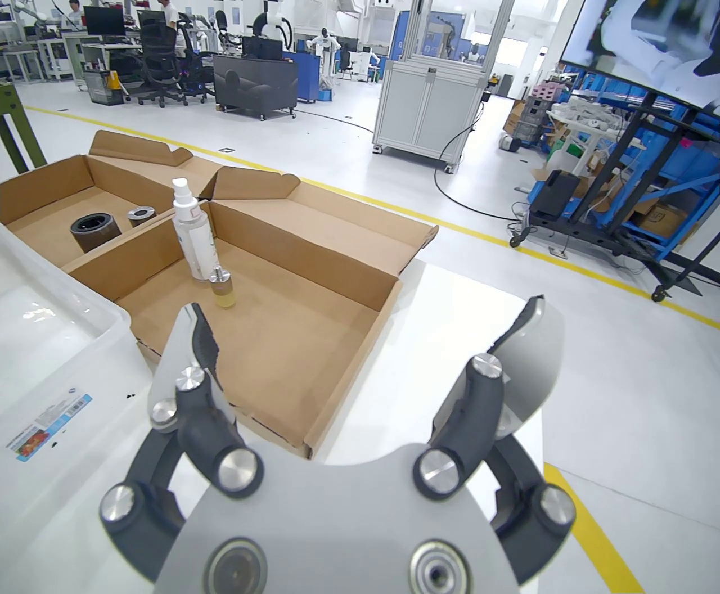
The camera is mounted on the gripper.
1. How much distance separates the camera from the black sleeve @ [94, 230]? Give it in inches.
12.9 in.
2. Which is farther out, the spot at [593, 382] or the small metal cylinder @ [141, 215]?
The spot at [593, 382].
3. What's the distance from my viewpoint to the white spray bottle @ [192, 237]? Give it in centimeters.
33.1 cm.
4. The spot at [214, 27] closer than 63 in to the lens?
No.
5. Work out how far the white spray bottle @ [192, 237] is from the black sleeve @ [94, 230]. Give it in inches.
5.2 in.
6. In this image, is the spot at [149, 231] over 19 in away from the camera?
No.
